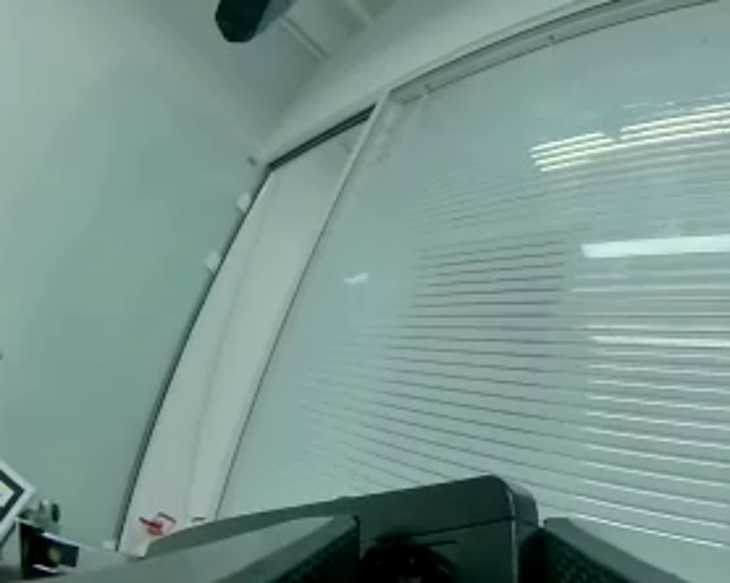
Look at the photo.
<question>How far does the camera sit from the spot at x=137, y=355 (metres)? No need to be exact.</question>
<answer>Depth: 1.71 metres.</answer>
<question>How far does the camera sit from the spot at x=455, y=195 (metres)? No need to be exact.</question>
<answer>Depth: 0.88 metres.</answer>
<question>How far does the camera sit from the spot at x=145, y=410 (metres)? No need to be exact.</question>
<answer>Depth: 1.69 metres.</answer>
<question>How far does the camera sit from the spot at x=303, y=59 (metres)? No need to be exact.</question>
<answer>Depth: 2.41 metres.</answer>
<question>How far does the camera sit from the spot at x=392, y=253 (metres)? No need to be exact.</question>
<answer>Depth: 0.93 metres.</answer>
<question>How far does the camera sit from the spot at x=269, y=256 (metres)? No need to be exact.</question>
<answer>Depth: 1.66 metres.</answer>
